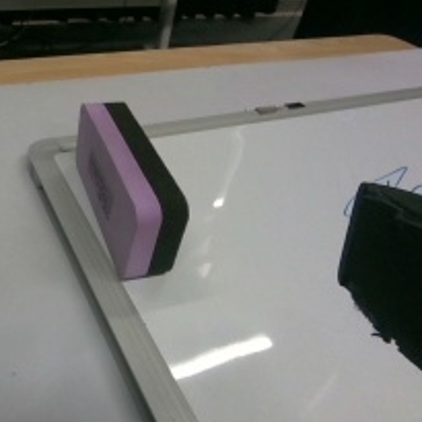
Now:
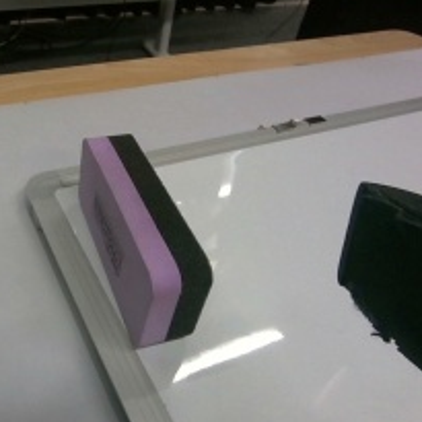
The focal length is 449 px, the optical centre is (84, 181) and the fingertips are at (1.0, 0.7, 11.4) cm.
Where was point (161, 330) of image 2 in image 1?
[144, 262]
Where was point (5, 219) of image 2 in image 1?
[8, 180]
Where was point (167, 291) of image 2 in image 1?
[149, 222]
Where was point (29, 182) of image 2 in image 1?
[31, 146]
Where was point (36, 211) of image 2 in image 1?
[36, 170]
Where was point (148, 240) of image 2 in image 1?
[134, 182]
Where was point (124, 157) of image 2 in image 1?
[117, 119]
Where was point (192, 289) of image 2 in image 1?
[171, 222]
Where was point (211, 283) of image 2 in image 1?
[187, 219]
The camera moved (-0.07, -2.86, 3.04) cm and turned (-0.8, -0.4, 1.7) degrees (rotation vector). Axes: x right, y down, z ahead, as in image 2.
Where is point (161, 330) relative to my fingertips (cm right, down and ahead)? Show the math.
In image 1: (144, 262)
Lens distortion: small
With the camera's turn undone = (144, 262) rotated by (0.8, 0.4, -1.7) degrees = (149, 254)
Disparity in y = 254 − 330 = -76 px
Pixels from centre = 254 − 181 = 73 px
Depth = (focal length × move down − pixels from centre × move ahead) / disparity = (449 × (-2.86) − 73 × 3.04) / (-76) = (-1284.14 − 221.92) / (-76) = -1506.06 / (-76) = 19.8 cm
Right of the camera = (x − centre x) × depth / focal length = (161 − 84) × 19.8 / 449 = 3.4 cm
Down from the camera = (y − centre y) × depth / focal length = (330 − 181) × 19.8 / 449 = 6.6 cm
From the fingertips = (right, down, depth) − fingertips = (3.4, 6.6, 19.8) − (1.0, 0.7, 11.4) = (2.4, 5.9, 8.4) cm
Is that point where the fingertips would close? no
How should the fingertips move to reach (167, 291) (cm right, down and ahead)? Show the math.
In image 1: (149, 222)
Lens distortion: small
With the camera's turn undone = (149, 222) rotated by (0.8, 0.4, -1.7) degrees = (153, 214)
Disparity in y = 214 − 291 = -77 px
Pixels from centre = 214 − 181 = 33 px
Depth = (focal length × move down − pixels from centre × move ahead) / disparity = (449 × (-2.86) − 33 × 3.04) / (-77) = (-1284.14 − 100.32) / (-77) = -1384.46 / (-77) = 18.0 cm
Right of the camera = (x − centre x) × depth / focal length = (167 − 84) × 18.0 / 449 = 3.3 cm
Down from the camera = (y − centre y) × depth / focal length = (291 − 181) × 18.0 / 449 = 4.4 cm
From the fingertips = (right, down, depth) − fingertips = (3.3, 4.4, 18.0) − (1.0, 0.7, 11.4) = (2.3, 3.7, 6.6) cm
Is that point where the fingertips would close? no
